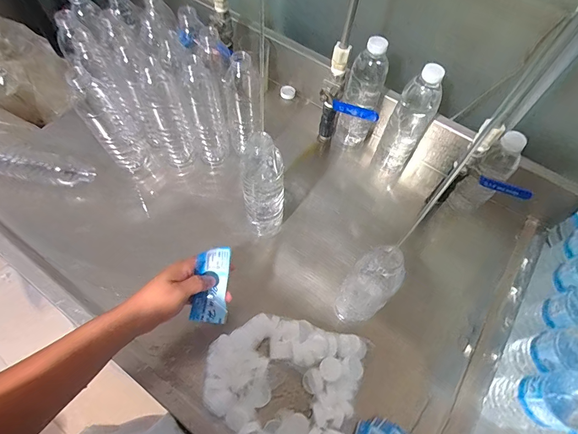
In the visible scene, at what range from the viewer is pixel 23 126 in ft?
2.61

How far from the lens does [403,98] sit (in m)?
0.56

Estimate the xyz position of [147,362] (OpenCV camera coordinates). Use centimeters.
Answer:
(-20.3, 20.8, 50.2)

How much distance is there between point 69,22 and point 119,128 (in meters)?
0.17

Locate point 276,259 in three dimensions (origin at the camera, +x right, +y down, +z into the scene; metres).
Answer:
(-0.022, 0.071, 0.585)

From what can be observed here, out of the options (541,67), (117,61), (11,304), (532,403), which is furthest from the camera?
(11,304)

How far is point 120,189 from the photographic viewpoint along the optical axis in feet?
2.13

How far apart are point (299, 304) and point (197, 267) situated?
19.9 cm

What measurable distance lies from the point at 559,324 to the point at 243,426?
43.1cm

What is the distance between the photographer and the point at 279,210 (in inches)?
22.01

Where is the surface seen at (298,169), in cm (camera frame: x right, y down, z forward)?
(1.9, -9.5, 69.8)

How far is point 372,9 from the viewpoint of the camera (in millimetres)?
620

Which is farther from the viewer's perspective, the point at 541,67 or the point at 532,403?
the point at 541,67

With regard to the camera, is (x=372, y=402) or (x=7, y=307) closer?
(x=372, y=402)

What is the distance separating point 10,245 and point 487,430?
82.6cm

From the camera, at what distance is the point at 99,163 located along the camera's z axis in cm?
66.5

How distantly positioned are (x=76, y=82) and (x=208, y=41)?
0.651 ft

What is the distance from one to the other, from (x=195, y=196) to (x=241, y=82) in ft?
0.79

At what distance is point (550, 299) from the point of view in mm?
493

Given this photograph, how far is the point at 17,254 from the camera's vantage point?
610 millimetres

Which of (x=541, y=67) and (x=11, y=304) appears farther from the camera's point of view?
(x=11, y=304)

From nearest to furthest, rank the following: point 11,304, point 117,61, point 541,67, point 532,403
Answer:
point 532,403, point 541,67, point 117,61, point 11,304

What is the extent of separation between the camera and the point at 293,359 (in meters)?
0.49
